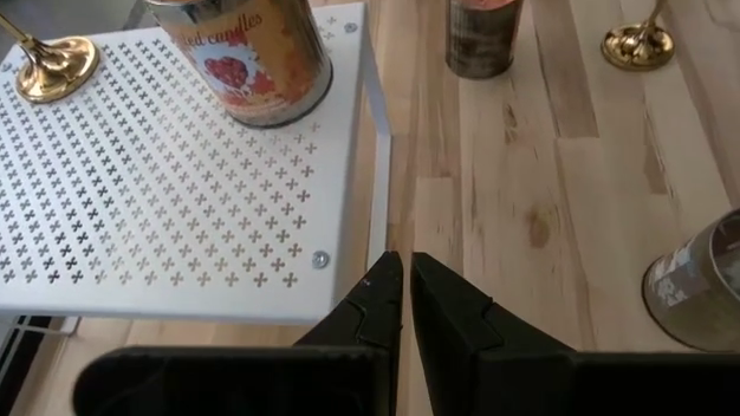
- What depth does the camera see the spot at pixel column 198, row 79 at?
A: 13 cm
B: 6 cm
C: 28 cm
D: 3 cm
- C
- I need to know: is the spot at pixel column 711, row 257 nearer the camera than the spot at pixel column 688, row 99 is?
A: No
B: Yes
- B
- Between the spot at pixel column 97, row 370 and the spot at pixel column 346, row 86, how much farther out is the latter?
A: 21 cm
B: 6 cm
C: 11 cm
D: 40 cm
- A
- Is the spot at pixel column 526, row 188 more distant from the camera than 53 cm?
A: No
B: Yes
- A
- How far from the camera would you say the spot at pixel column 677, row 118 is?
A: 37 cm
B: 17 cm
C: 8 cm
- A
